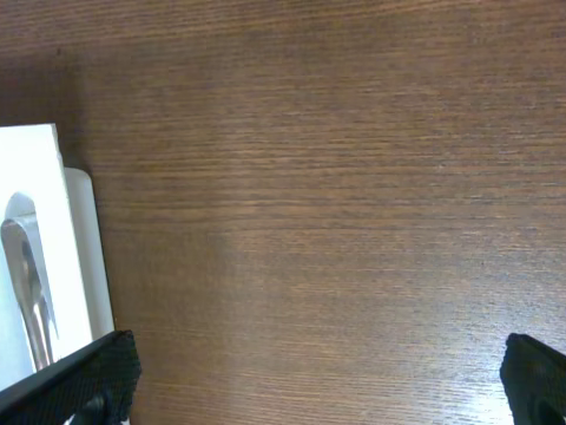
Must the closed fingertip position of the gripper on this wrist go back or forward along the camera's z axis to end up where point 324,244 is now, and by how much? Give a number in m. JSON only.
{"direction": "forward", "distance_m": 0.109}

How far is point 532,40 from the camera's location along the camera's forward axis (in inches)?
6.32

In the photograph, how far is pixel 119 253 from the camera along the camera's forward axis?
23.7 cm

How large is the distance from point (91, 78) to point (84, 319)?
130 millimetres

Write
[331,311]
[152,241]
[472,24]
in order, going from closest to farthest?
[472,24] → [331,311] → [152,241]

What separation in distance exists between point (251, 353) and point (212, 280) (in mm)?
49

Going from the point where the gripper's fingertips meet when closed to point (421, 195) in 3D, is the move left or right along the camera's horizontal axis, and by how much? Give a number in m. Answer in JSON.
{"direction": "right", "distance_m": 0.061}

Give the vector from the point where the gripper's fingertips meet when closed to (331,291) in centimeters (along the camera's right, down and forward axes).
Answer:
(1.9, 0.8, 11.2)

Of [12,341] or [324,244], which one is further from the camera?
[12,341]

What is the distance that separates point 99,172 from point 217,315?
10.8cm

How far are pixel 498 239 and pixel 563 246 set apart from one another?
30 millimetres

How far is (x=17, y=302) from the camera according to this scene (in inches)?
9.61

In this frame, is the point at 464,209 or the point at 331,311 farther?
the point at 331,311

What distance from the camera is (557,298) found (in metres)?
0.18

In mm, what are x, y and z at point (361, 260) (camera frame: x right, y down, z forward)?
(42, 25, 199)

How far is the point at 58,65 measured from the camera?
8.87 inches

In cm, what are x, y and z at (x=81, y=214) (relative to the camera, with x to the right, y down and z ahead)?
(-11.0, 0.1, 22.0)

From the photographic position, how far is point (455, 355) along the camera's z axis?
0.20m

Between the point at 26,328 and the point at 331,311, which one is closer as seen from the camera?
the point at 331,311

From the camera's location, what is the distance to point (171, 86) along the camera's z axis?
0.21m

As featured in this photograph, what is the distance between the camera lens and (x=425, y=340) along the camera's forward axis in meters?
0.20

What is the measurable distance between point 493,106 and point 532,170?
35 mm

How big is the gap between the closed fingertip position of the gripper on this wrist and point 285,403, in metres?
0.15

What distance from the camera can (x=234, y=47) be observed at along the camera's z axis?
7.75 inches

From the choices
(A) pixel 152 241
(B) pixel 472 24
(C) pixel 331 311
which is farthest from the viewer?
(A) pixel 152 241

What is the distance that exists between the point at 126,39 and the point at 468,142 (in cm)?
18.5

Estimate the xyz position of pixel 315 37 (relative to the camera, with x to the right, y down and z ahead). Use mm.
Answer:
(16, -85, 185)
